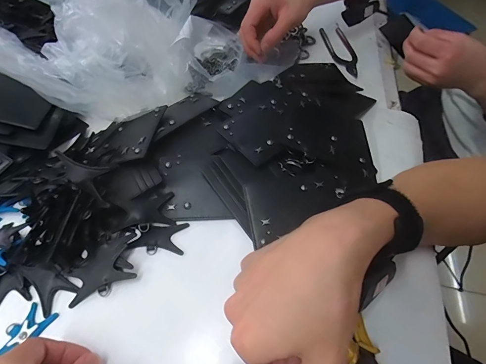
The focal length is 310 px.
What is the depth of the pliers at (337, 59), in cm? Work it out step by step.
Edges: (323, 28), (351, 75)
Actual size parallel to the image plane ≈ 9.5 cm
Size in the image = sqrt((351 - 323)^2 + (75 - 28)^2) = 55 px
Distance = focal length * actual size / size in the image = 310 * 9.5 / 55 = 53.5 cm
